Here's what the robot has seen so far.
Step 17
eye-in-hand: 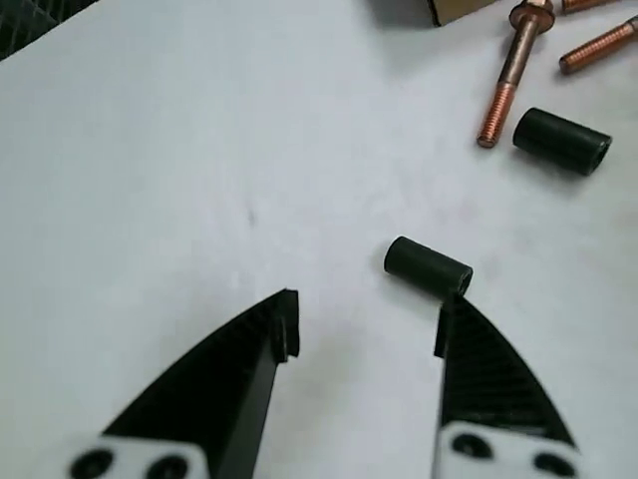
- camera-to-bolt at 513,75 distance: 207 millimetres.
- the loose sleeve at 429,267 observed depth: 183 millimetres.
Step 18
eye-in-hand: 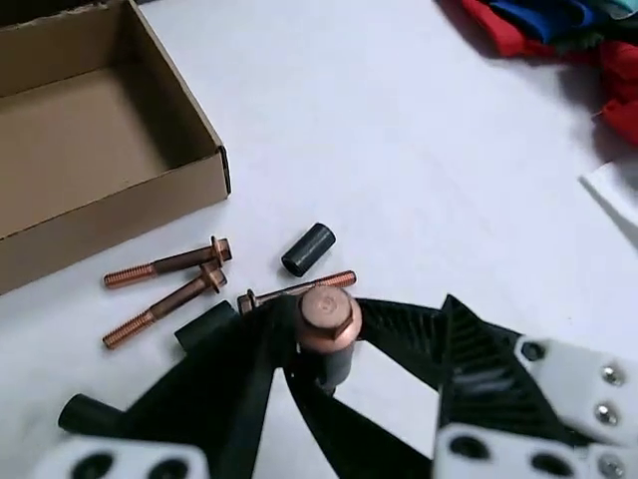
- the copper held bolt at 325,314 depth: 122 millimetres.
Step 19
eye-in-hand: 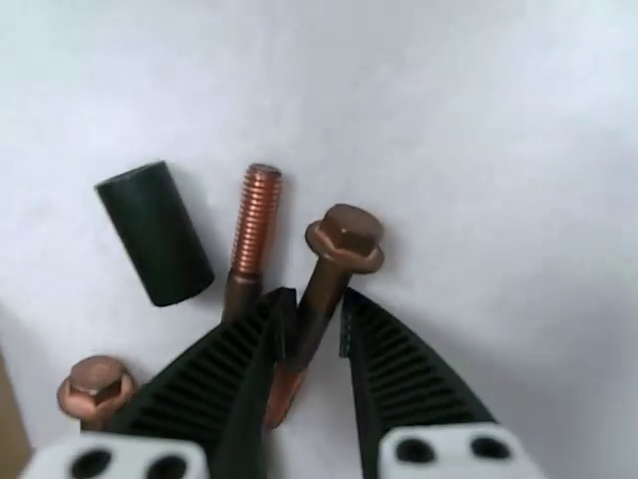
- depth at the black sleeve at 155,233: 113 millimetres.
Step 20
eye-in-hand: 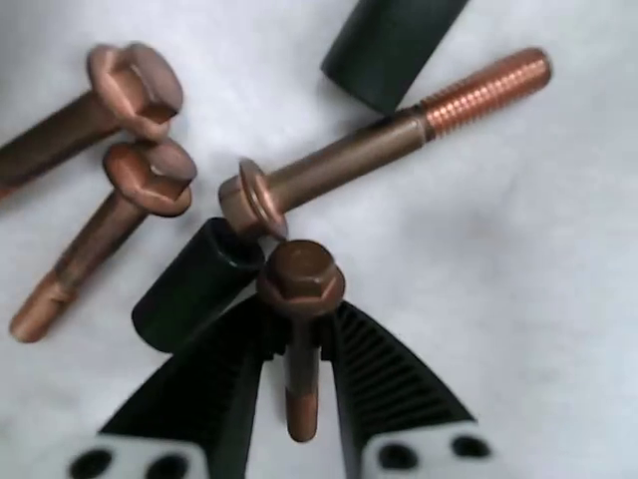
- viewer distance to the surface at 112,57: 85 millimetres.
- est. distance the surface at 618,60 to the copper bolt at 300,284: 89 millimetres.
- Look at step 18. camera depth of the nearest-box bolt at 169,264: 268 millimetres.
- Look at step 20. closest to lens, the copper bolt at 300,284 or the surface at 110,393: The copper bolt at 300,284.
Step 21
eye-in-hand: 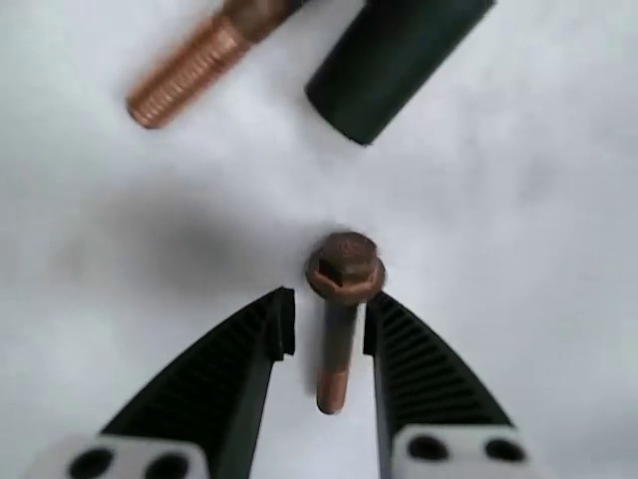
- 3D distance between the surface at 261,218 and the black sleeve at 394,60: 56 millimetres.
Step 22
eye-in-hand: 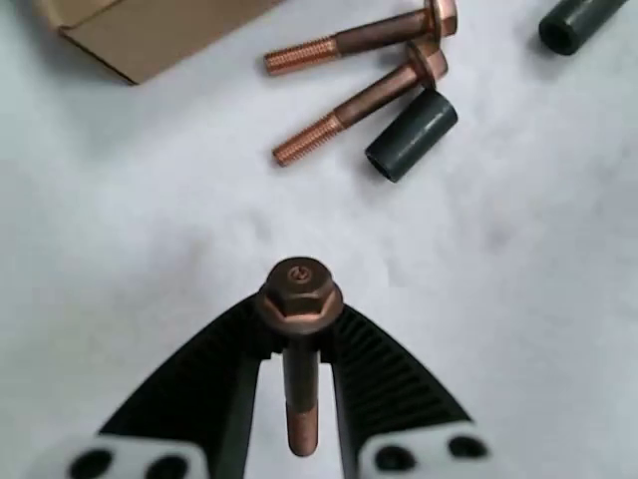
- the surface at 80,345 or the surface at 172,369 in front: The surface at 172,369.
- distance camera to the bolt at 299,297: 112 millimetres.
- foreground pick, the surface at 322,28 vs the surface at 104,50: The surface at 104,50.
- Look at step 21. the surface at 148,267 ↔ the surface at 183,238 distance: 16 millimetres.
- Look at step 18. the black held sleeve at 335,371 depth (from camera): 134 millimetres.
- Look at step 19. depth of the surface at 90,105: 121 millimetres.
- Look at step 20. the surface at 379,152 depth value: 99 millimetres.
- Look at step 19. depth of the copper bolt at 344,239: 112 millimetres.
